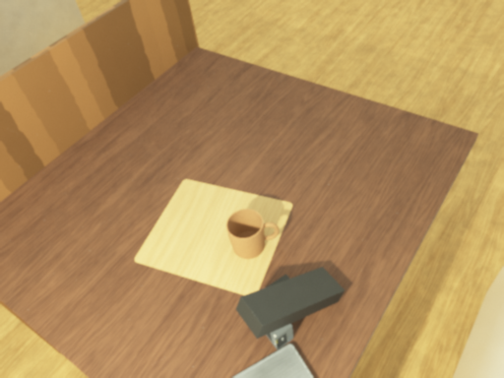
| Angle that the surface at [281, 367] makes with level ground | 0° |
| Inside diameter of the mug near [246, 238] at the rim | 7.5 cm |
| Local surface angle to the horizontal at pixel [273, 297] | 27° |
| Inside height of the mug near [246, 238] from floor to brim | 7.7 cm |
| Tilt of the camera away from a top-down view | 41° |
